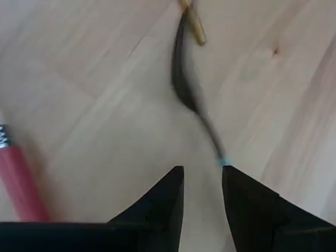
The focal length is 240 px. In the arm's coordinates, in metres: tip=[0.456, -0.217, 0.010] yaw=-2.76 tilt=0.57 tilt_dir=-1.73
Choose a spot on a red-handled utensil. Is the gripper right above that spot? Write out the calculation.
Red-handled utensil: pixel (14, 175)
Where the gripper would land: (193, 174)
Offset right in the picture ≈ -0.075 m
Offset up in the picture ≈ 0.001 m
Picture right, in the arm's axes = (cos(yaw), sin(yaw)) = (cos(-2.76), sin(-2.76)) = (-0.928, -0.372)
Picture up, in the arm's axes = (-sin(yaw), cos(yaw)) = (0.372, -0.928)
Move = offset right × picture right + offset up × picture up = -0.075 × (-0.928, -0.372) + 0.001 × (0.372, -0.928) = (0.070, 0.027) m
New position = tip + move = (0.456, -0.217) + (0.070, 0.027) = (0.526, -0.190) m
Distance to move = √(0.070² + 0.027²) = 0.075 m
Lined up (within 0.02 m)? 0.075 ≥ 0.02, so no
